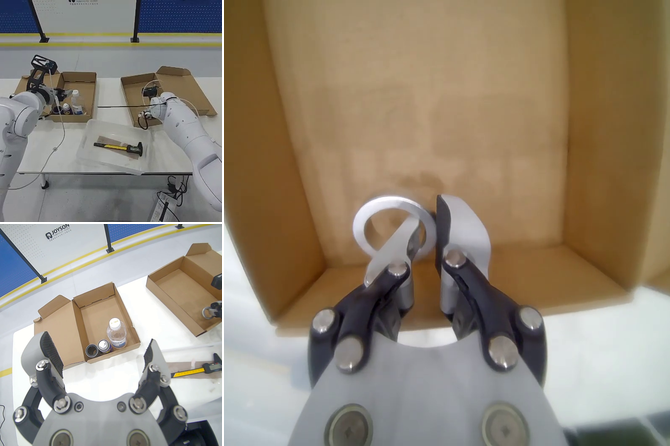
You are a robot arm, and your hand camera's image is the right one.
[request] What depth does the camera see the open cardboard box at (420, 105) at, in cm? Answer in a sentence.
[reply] The range from the camera to the open cardboard box at (420, 105) is 13.5 cm.
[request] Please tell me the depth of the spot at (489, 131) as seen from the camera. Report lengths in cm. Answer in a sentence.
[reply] From the lens, the spot at (489, 131) is about 14.4 cm away.
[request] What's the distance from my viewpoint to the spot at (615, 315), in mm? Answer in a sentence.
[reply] In this image, the depth of the spot at (615, 315) is roughly 208 mm.
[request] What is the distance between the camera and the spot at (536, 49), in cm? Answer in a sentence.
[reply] Relative to the camera, the spot at (536, 49) sits at a depth of 13.0 cm.
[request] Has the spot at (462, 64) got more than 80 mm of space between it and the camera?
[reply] yes
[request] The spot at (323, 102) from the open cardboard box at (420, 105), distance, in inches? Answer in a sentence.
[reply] As the crow flies, the spot at (323, 102) to the open cardboard box at (420, 105) is 2.7 in.
